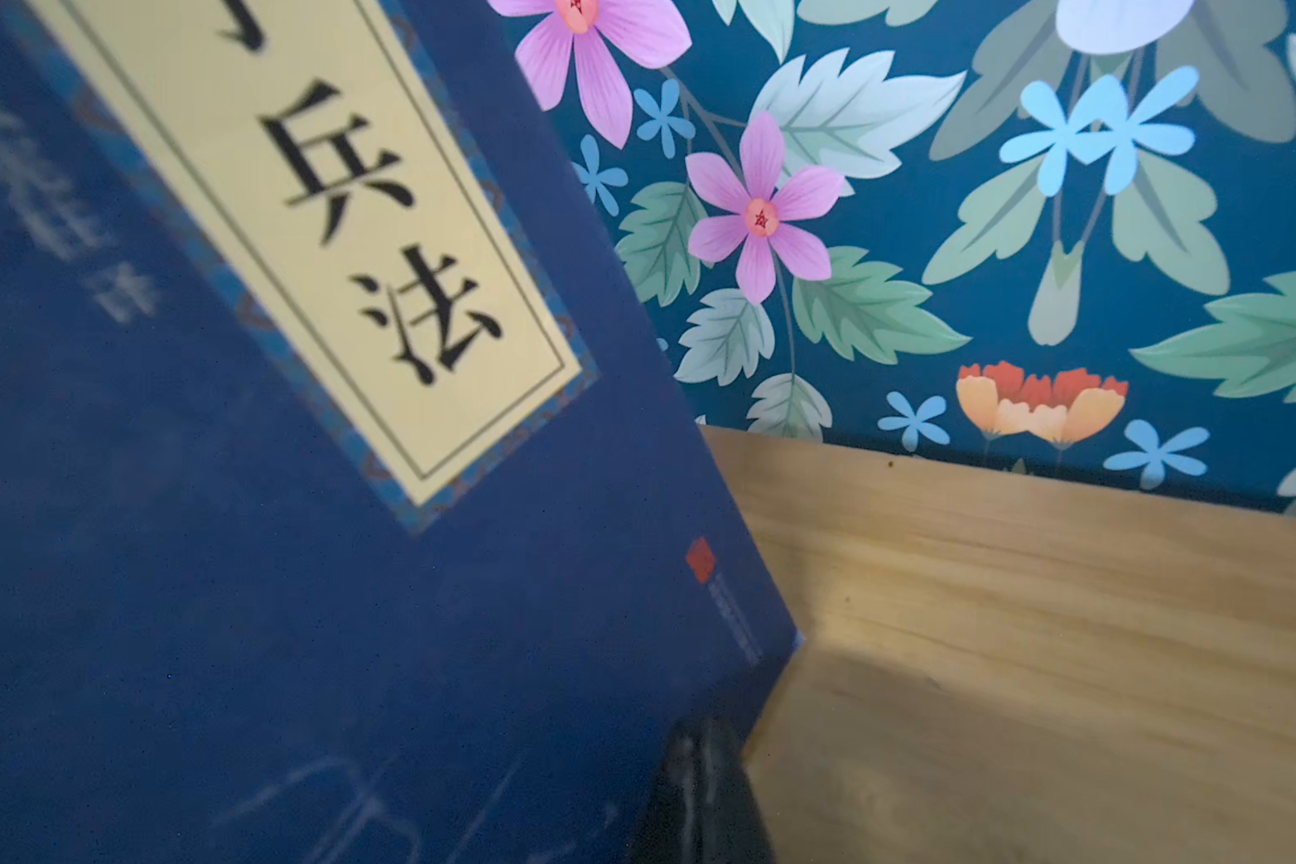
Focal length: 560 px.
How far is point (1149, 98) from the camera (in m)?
0.17
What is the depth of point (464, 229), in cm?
7.1
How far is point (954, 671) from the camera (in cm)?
12.1
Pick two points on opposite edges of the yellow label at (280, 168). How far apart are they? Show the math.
Physical span ≈ 3.1 cm
Edges: (202, 229), (413, 67)
Span in the image = √((413 − 202)² + (229 − 67)²) = 266 px
